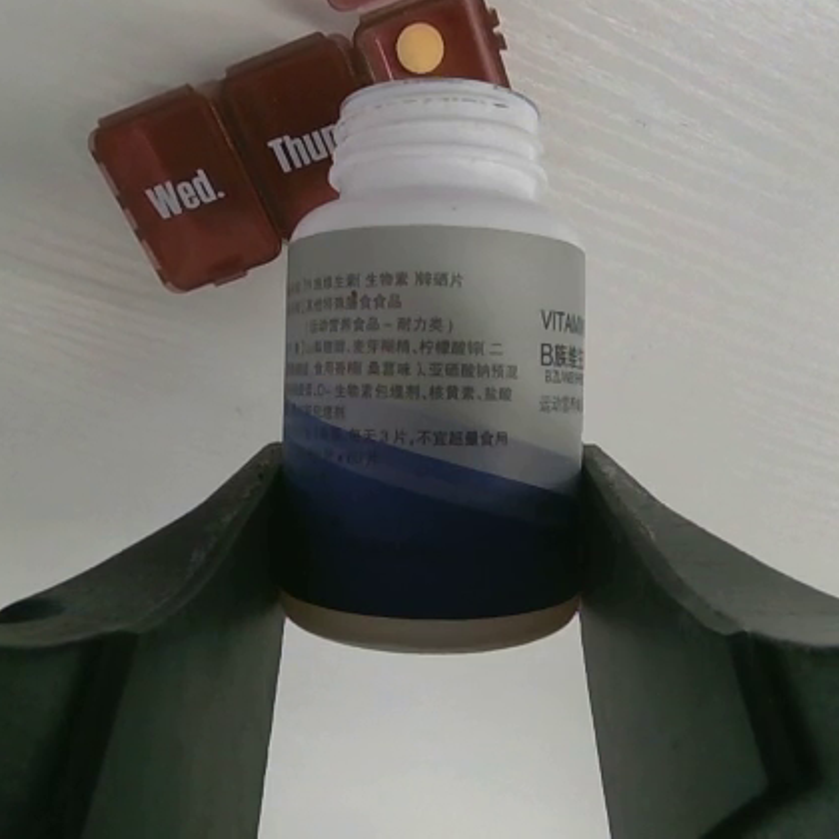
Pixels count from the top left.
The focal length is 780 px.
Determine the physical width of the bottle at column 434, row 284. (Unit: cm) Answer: 4.7
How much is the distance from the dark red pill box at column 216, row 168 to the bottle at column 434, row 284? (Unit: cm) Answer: 7.3
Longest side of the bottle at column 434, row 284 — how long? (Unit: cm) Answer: 8.4
